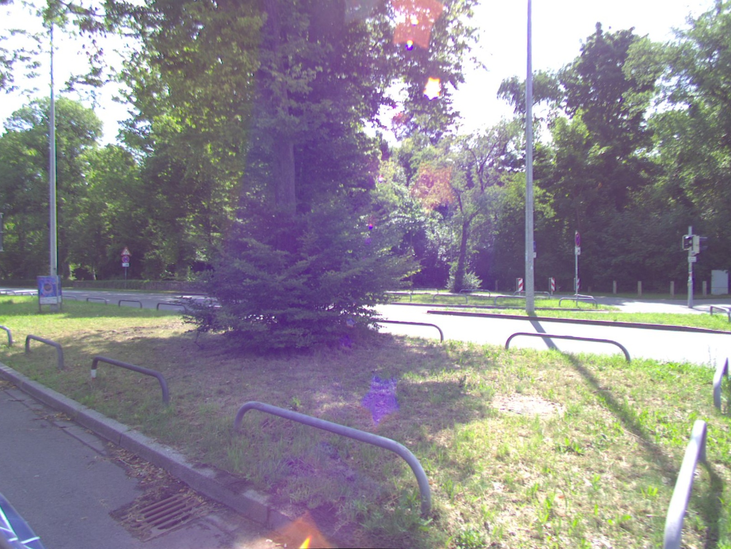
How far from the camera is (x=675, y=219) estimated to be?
27831 millimetres

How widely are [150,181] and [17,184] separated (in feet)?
99.2

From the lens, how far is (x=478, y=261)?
144 feet

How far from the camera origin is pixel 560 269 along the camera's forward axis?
106ft

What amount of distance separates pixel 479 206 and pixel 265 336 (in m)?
23.0

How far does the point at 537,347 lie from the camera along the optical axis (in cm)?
802

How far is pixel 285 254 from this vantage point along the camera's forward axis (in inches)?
273

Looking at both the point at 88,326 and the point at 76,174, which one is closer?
the point at 88,326

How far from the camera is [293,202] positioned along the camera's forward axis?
7545 millimetres

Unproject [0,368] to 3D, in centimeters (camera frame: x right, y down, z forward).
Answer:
(-519, 130, 636)

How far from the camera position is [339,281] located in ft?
22.0

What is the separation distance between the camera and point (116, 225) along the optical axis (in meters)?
45.9

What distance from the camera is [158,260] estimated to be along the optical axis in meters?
42.1

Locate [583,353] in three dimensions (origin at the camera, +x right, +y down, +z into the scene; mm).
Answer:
(3423, 1207, 7256)

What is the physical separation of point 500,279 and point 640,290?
11.0m

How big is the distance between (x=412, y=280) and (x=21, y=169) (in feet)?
214

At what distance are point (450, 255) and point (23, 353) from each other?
33437 mm

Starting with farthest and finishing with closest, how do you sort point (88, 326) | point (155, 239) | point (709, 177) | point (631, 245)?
1. point (155, 239)
2. point (631, 245)
3. point (709, 177)
4. point (88, 326)

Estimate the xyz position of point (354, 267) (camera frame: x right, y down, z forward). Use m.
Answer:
(-0.16, -0.09, 6.61)

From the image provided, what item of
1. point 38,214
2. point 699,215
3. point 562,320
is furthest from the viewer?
point 38,214

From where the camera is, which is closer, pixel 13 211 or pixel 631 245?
pixel 631 245

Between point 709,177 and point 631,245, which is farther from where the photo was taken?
point 631,245

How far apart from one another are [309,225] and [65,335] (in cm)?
613
